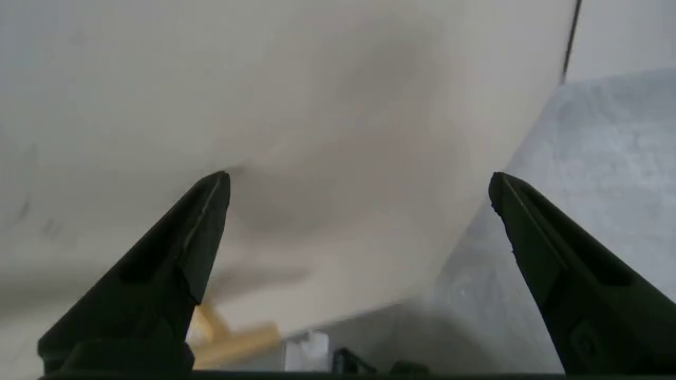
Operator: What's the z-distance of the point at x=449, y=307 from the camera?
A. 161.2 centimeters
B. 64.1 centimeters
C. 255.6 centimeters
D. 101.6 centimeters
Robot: B
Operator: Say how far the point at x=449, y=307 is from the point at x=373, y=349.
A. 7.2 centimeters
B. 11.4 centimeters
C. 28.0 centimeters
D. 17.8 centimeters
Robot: D
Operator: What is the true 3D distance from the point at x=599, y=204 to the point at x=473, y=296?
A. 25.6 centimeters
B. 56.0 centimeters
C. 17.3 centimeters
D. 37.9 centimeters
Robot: A
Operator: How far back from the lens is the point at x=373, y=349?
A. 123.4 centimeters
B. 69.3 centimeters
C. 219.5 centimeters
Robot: B
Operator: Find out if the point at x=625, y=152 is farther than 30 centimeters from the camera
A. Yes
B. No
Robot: A
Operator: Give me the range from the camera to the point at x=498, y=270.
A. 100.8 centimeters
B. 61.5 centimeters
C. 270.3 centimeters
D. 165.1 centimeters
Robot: B
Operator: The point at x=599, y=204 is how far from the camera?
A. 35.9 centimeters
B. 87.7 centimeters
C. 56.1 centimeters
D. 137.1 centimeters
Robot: C
